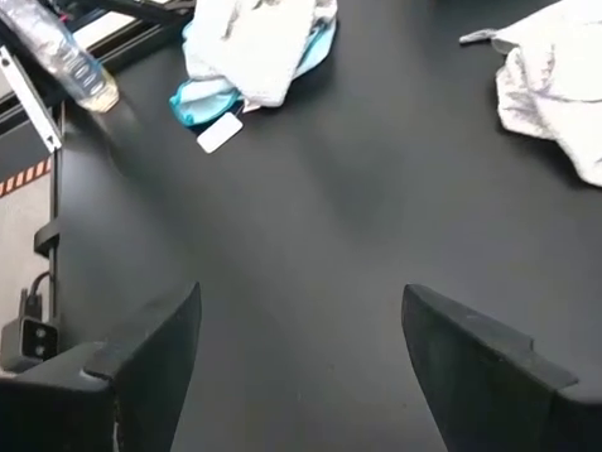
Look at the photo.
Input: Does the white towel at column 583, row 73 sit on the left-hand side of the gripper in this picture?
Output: No
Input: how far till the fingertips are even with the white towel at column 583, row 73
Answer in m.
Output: 0.231
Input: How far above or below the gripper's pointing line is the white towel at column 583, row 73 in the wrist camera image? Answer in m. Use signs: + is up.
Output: +0.057
